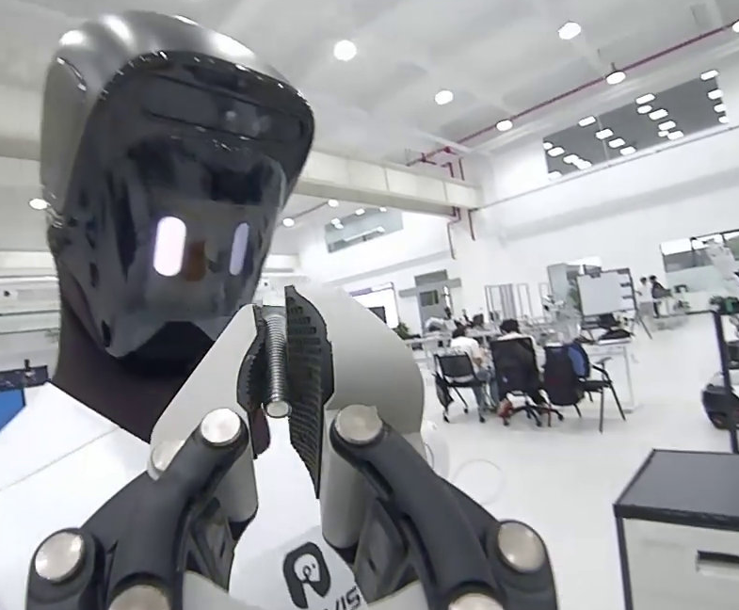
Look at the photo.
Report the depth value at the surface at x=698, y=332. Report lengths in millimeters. 5494 millimeters
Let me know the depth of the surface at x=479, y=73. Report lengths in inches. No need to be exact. 231 inches
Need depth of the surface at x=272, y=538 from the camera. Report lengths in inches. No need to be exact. 10 inches
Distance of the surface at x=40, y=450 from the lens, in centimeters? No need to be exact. 25 centimeters
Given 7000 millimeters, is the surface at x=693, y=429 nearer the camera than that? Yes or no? yes
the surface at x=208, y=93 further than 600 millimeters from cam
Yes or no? no
